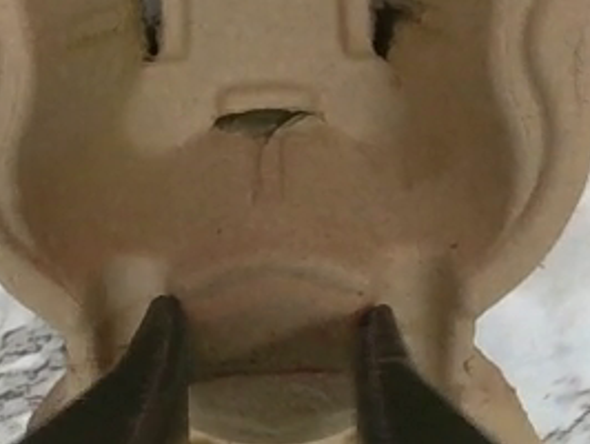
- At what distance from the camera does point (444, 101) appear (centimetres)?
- 15.6 centimetres
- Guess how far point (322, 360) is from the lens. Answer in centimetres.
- 14.9 centimetres
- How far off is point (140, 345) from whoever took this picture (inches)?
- 4.7 inches
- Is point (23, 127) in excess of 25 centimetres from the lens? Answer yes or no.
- no
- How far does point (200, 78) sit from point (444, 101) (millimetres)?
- 49 millimetres
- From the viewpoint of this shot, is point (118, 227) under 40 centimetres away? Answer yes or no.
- yes
